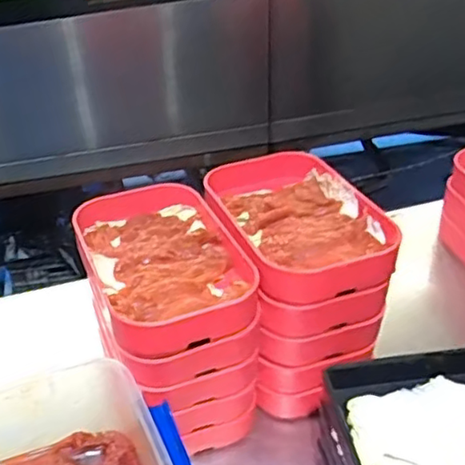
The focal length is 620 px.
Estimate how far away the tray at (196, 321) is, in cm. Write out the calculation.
Edge pixels: (129, 190), (182, 350)
True span ≈ 14.7 cm
Span in pixels = √((182 − 129)² + (350 − 190)²) = 169 px
Distance from the camera = focal length × true span / span in pixels = 620 × 14.7 / 169 = 53.9 cm
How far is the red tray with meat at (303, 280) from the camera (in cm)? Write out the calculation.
Edge pixels: (226, 228), (400, 228)
True span ≈ 15.7 cm
Span in pixels = 400 − 226 = 174 px
Distance from the camera = focal length × true span / span in pixels = 620 × 15.7 / 174 = 55.9 cm
